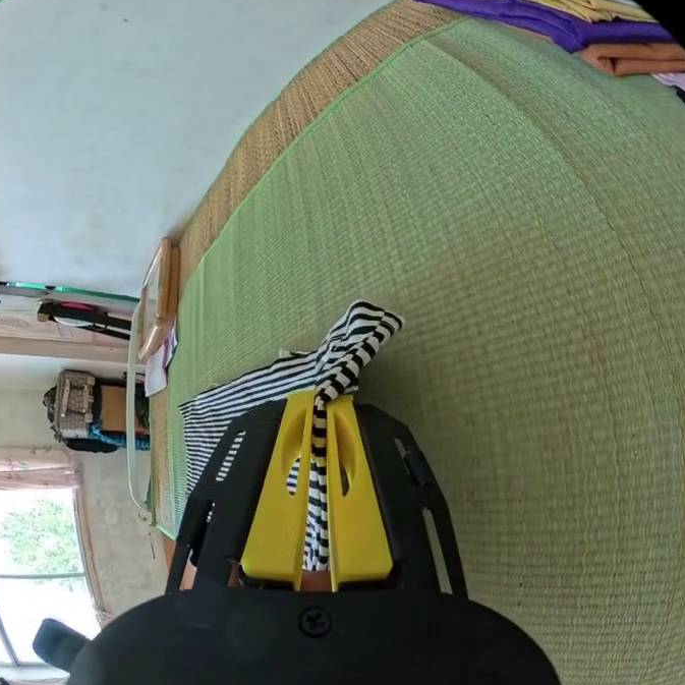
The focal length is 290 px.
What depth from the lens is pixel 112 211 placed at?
811 millimetres

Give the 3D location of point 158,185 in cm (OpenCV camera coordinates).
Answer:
(-60.8, -57.6, 80.2)

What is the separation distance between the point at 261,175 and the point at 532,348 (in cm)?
63.6

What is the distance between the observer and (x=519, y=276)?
0.679ft

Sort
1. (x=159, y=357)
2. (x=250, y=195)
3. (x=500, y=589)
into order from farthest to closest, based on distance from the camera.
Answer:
(x=159, y=357)
(x=250, y=195)
(x=500, y=589)

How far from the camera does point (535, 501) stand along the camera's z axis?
0.16m

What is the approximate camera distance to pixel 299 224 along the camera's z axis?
441 millimetres

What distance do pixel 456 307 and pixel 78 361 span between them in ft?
9.17

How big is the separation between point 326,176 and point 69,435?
3082mm

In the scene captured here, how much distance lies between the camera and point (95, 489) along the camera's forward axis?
216.8 cm

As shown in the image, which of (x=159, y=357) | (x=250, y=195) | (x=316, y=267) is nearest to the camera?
(x=316, y=267)

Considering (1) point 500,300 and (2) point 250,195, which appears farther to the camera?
(2) point 250,195

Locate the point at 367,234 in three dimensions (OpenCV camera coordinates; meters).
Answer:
(0.031, -0.129, 0.334)

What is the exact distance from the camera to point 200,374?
2.188 ft

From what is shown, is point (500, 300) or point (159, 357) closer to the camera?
point (500, 300)

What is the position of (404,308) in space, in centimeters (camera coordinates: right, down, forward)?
(6.1, -3.4, 28.1)

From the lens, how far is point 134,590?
6.455 ft

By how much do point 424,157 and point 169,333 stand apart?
3.184 ft

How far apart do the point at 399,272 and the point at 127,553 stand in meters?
4.02

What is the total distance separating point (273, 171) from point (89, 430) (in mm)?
2832

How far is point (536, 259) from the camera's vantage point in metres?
0.20

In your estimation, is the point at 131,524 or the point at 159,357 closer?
the point at 159,357

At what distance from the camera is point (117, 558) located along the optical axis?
202.2 cm
